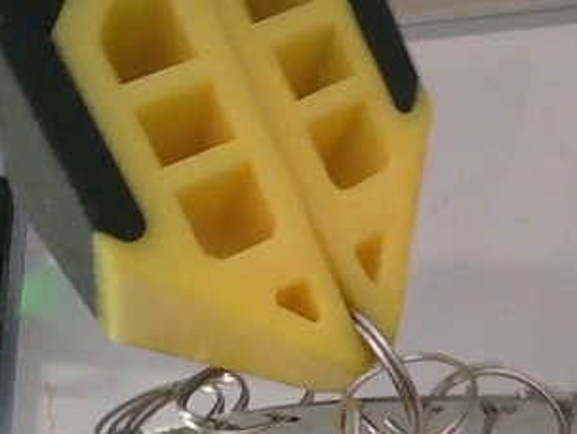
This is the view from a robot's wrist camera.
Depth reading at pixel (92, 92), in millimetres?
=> Approximately 87 mm.
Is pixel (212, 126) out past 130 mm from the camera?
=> No
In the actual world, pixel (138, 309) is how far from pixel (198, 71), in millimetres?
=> Roughly 30 mm in a straight line.
